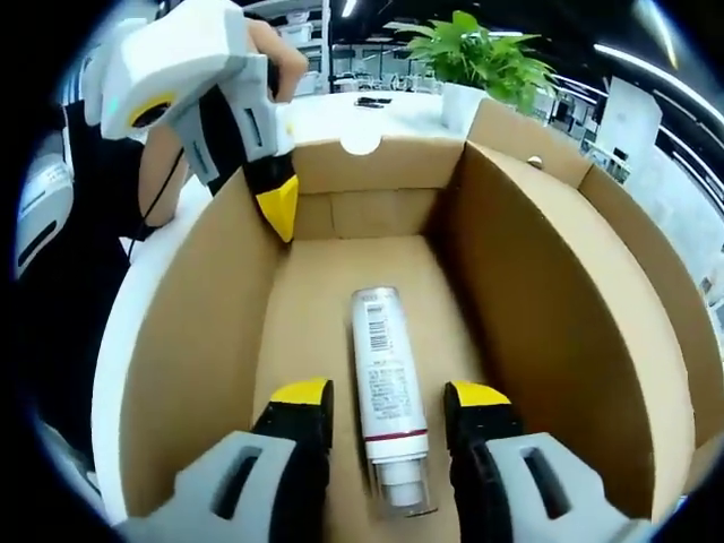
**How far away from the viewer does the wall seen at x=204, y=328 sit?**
approximately 83 mm

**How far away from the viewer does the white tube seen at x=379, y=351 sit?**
approximately 110 mm

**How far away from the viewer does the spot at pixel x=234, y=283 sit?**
approximately 114 mm

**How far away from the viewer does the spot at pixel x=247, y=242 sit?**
approximately 129 mm

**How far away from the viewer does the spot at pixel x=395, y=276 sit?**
approximately 181 mm

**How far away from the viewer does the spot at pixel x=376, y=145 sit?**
approximately 145 mm

